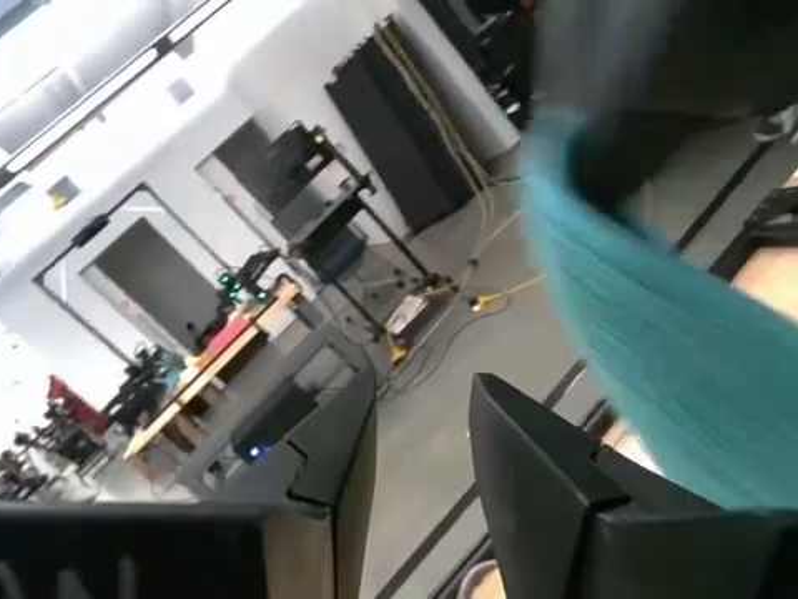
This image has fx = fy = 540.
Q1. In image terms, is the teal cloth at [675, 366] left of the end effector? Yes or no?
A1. no

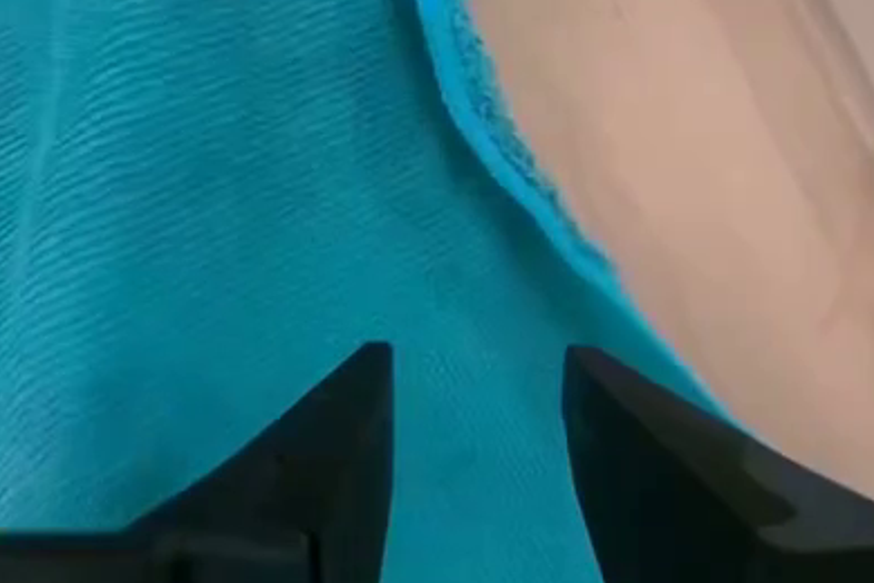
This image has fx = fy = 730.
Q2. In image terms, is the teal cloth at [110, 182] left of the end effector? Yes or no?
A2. yes

